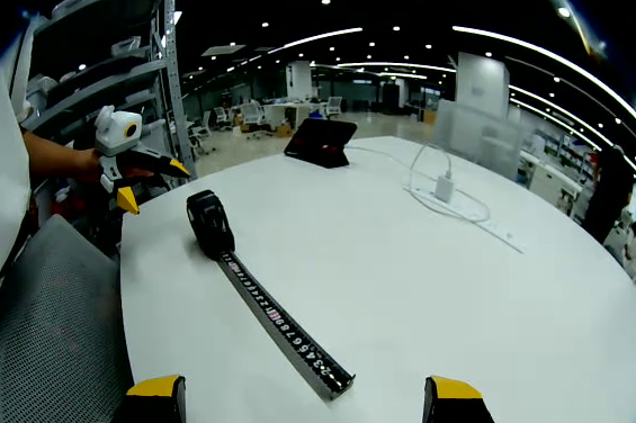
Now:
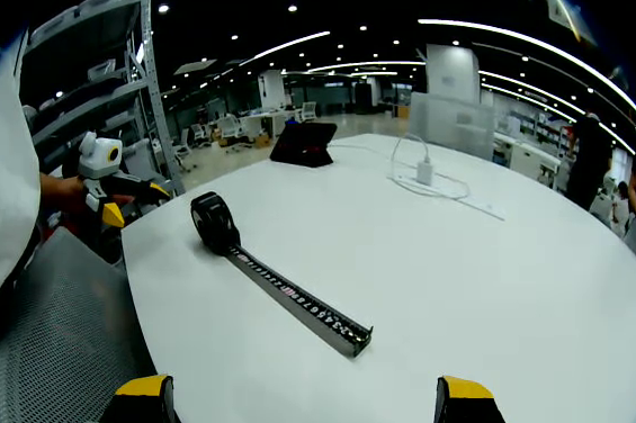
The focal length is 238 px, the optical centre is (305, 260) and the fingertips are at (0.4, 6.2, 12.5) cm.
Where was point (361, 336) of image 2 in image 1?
[342, 381]
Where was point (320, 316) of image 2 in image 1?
[302, 350]
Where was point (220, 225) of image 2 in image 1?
[213, 229]
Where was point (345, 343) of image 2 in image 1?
[323, 386]
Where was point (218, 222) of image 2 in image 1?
[211, 225]
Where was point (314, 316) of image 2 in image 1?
[295, 350]
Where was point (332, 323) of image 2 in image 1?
[314, 360]
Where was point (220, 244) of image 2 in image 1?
[212, 249]
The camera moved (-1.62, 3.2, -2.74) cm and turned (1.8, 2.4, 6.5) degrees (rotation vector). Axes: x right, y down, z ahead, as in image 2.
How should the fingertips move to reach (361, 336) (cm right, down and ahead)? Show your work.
Match in image 1: (342, 381)
Lens distortion: too large to triangulate
Depth: about 19.7 cm
Right of the camera: about 4.9 cm
Down from the camera: about 6.6 cm
From the fingertips = (right, down, depth) - fingertips = (4.9, 6.6, 19.7) - (0.4, 6.2, 12.5) = (4.5, 0.4, 7.2) cm
Is that point where the fingertips would close? no
